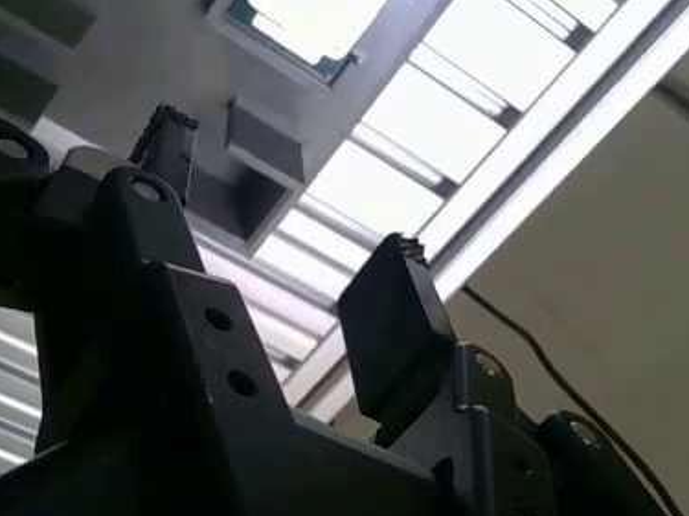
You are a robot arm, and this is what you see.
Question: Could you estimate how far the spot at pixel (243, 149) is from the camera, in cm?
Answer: Somewhere near 25.4 centimetres.

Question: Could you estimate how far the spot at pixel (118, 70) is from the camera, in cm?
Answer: The depth is 26.9 centimetres.

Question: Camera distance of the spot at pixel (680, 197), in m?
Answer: About 1.318 metres.

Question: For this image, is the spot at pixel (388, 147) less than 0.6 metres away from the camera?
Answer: Yes.

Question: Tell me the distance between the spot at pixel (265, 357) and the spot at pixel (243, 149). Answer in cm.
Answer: ~17.9 centimetres

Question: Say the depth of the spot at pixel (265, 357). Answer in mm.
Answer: Estimated at 85 millimetres.

